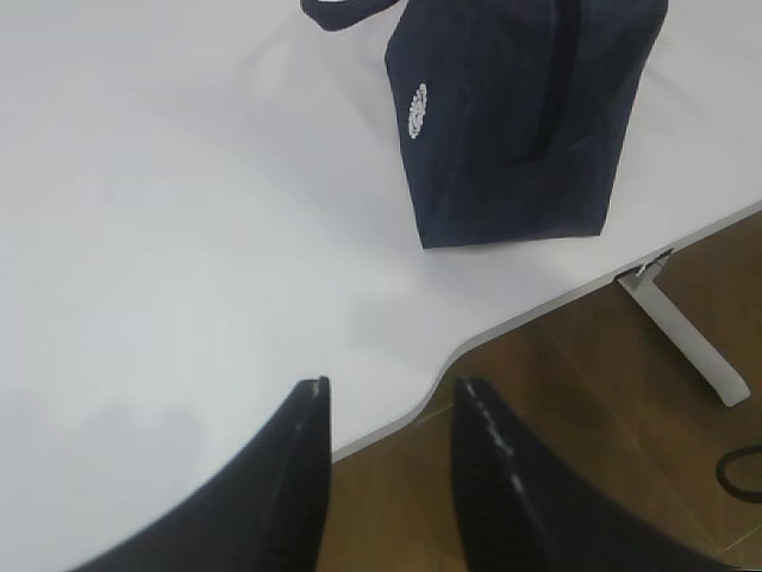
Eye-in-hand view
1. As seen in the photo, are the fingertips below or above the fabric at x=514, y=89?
below
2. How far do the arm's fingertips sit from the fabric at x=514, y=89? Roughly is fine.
about 23 cm
